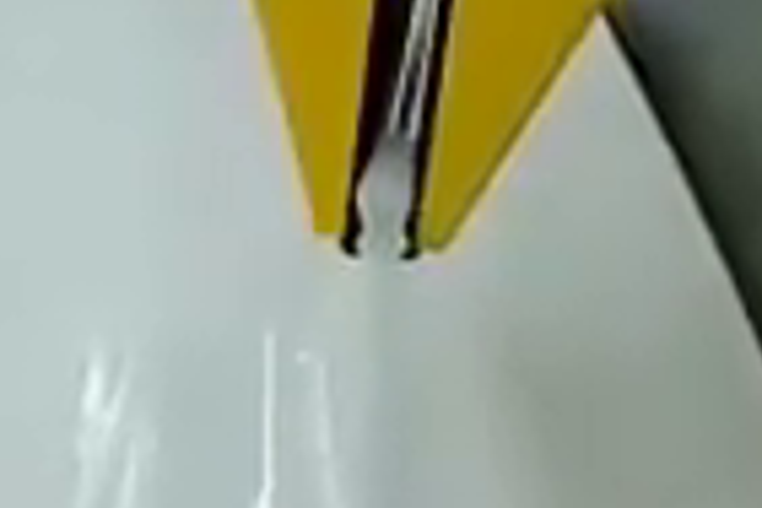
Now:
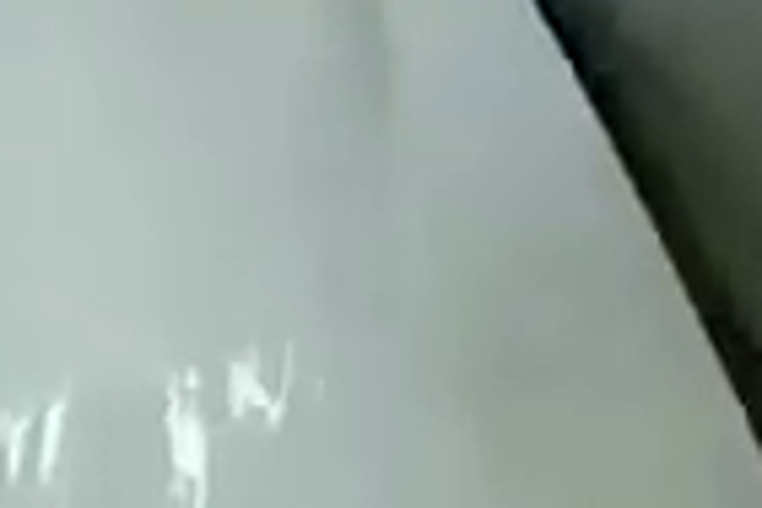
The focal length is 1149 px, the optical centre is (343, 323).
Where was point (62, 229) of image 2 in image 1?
[128, 244]
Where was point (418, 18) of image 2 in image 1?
hidden
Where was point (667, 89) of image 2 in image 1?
[744, 156]
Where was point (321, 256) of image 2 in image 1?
[393, 293]
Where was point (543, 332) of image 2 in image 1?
[612, 385]
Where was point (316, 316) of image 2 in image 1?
[385, 352]
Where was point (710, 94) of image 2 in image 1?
out of view
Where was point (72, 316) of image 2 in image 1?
[135, 332]
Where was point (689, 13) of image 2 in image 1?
out of view
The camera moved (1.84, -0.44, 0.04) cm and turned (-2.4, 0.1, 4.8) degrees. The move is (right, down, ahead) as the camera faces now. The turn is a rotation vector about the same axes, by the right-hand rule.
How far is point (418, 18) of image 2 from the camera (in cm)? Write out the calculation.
In image 1: hidden, so can't triangulate
Depth by eye ≈ 35.8 cm
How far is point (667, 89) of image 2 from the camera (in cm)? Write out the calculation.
In image 1: (744, 156)
Lens distortion: too large to triangulate
Depth by eye ≈ 31.8 cm
